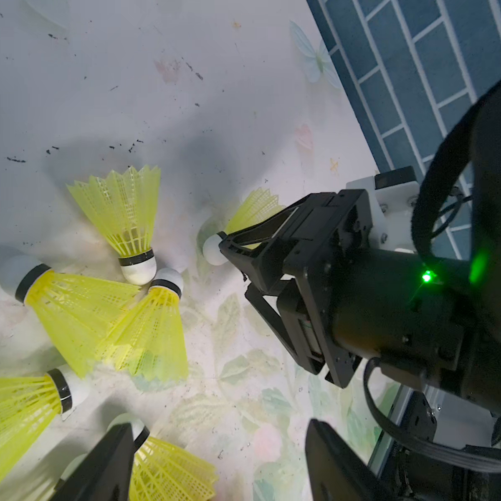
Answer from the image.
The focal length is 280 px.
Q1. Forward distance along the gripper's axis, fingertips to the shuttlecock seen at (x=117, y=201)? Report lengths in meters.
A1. About 0.120 meters.

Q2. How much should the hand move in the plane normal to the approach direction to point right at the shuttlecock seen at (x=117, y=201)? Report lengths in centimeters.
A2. It's 6.6 centimeters left and 4.2 centimeters up.

